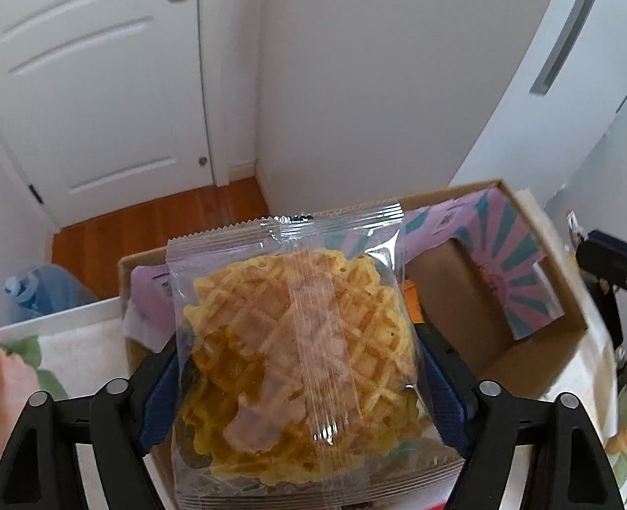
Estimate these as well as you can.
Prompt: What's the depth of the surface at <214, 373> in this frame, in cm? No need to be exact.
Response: 9 cm

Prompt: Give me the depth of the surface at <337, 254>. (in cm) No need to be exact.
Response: 11 cm

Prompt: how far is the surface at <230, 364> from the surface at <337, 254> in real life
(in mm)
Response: 53 mm

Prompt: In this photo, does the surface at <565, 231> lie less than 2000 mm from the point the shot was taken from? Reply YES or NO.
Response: YES

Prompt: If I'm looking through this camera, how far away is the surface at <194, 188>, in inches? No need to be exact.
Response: 48 in

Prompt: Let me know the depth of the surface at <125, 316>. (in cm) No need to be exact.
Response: 13 cm

